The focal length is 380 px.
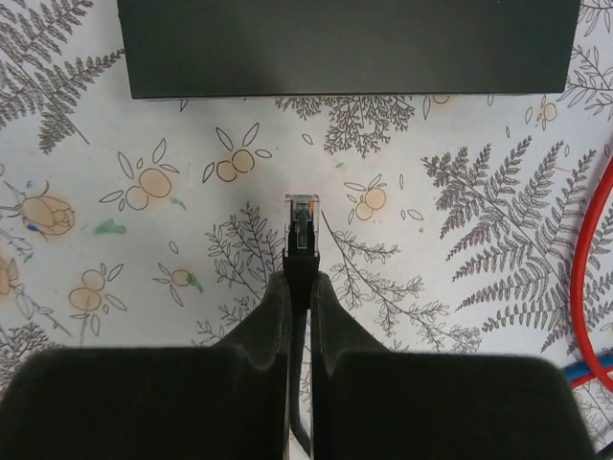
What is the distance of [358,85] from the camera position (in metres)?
0.131

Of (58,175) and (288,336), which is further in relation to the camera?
(58,175)

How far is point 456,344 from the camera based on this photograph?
20.5cm

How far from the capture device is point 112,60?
0.449ft

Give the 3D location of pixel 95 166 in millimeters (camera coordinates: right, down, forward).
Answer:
(-83, -27, 147)

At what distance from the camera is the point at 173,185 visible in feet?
0.505

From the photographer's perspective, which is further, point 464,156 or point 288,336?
point 464,156

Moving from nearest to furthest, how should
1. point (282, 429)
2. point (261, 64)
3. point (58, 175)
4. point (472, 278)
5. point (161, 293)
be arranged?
point (282, 429), point (261, 64), point (58, 175), point (161, 293), point (472, 278)

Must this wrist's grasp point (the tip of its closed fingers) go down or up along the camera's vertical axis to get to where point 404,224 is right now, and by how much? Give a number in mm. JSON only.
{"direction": "up", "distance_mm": 24}

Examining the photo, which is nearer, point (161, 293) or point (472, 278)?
point (161, 293)

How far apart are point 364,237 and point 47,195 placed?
133mm

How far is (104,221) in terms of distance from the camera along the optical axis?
0.154 m

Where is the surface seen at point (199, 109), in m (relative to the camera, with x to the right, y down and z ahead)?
(-0.042, -0.049, 0.147)

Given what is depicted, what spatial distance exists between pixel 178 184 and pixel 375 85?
0.086 meters

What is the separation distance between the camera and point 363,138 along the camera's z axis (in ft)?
0.529

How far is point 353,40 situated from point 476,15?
0.147 feet

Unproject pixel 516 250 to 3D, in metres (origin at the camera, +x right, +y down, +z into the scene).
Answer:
(0.108, 0.008, 0.192)

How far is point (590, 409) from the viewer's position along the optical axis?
240 mm

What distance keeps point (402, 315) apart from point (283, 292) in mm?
96

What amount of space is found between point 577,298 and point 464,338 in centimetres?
6.3

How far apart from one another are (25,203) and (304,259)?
113 millimetres

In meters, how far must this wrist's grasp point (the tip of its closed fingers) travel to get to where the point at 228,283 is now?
0.041

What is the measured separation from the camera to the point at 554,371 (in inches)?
1.33

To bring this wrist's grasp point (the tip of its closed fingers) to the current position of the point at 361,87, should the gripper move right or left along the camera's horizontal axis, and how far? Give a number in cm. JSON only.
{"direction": "right", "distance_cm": 2.1}

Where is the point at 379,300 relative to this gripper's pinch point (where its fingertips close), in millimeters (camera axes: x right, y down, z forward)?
(38, 14, 38)

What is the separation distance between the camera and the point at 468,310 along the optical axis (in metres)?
0.199

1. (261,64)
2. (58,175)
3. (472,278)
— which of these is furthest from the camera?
(472,278)
